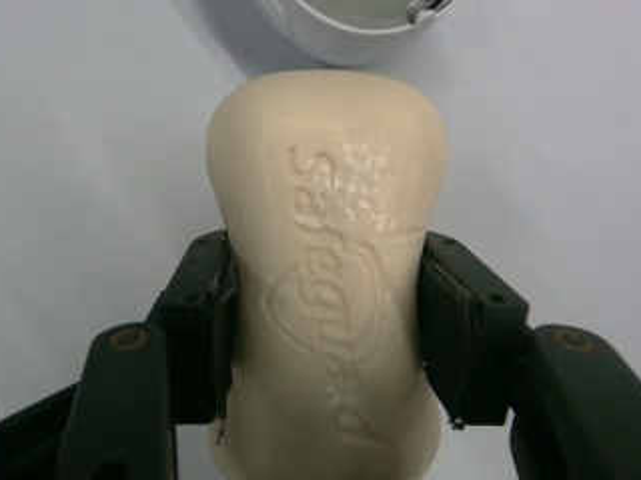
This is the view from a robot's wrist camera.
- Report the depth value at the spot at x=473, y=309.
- approximately 7.5 cm
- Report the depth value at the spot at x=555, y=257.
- approximately 20.7 cm
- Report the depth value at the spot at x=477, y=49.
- approximately 21.7 cm
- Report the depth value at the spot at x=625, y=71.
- approximately 22.7 cm
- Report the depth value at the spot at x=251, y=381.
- approximately 8.5 cm
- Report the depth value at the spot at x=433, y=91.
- approximately 21.0 cm
